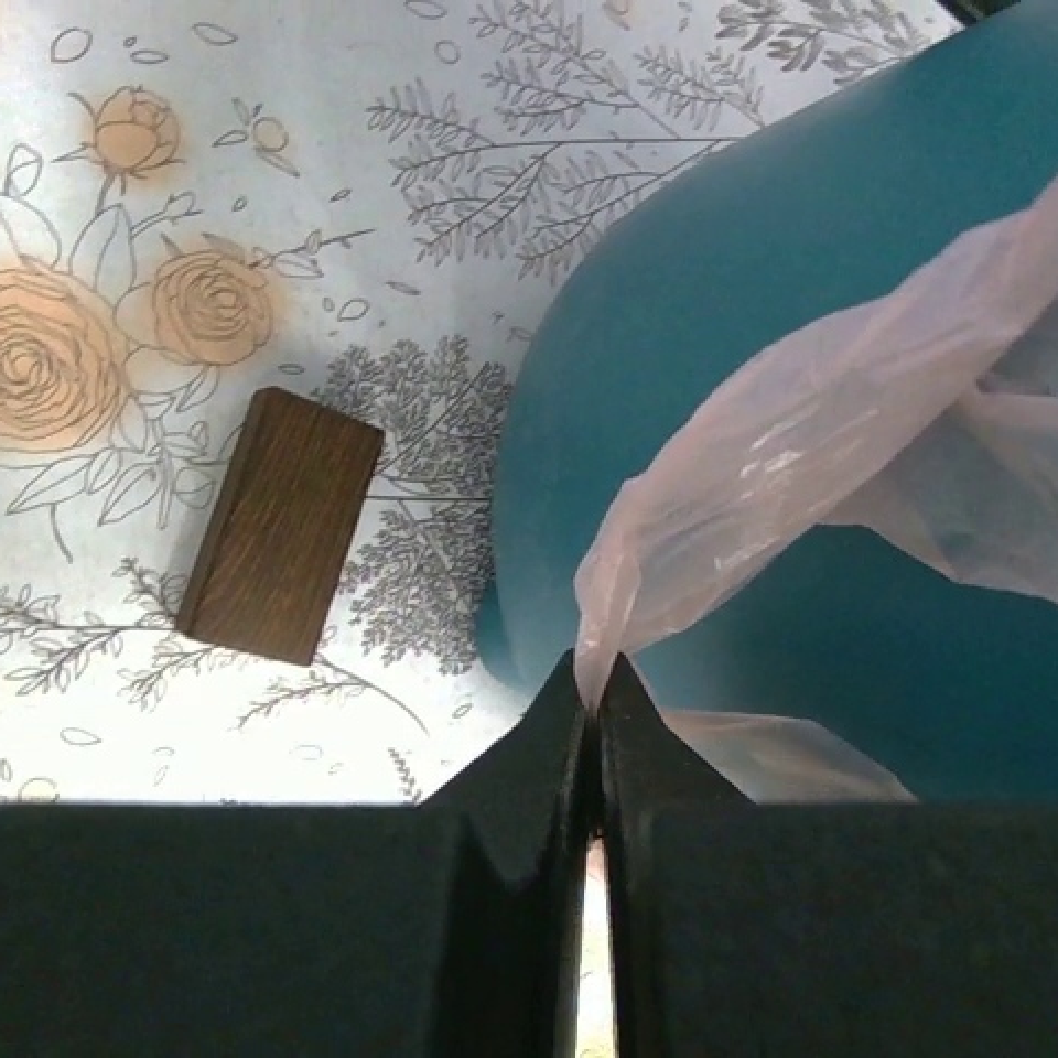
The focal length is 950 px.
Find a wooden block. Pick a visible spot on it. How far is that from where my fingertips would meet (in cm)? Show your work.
Where the fingertips would meet: at (597, 658), depth ~ 14.9 cm
Wooden block: at (278, 538), depth ~ 21.6 cm
Ahead = object depth - fingertip depth = 21.6 - 14.9 = 6.7 cm
Right of the fingertips ~ -7.4 cm
Down from the fingertips ~ -1.9 cm
Total distance = sqrt(ahead**2 + right**2 + down**2) = sqrt(6.7**2 + (-7.4)**2 + (-1.9)**2) = 10.2 cm
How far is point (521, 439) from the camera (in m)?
0.24
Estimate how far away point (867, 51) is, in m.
0.34
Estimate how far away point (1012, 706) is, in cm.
14.2
